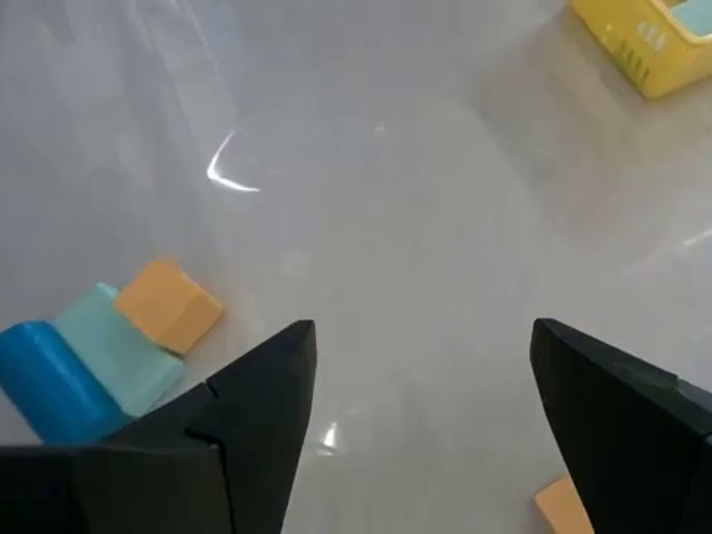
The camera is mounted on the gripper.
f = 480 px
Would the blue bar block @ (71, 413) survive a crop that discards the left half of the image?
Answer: no
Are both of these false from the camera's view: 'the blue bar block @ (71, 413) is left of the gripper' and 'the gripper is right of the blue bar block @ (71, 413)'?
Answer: no
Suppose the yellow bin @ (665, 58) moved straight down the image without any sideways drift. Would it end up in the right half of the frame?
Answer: yes
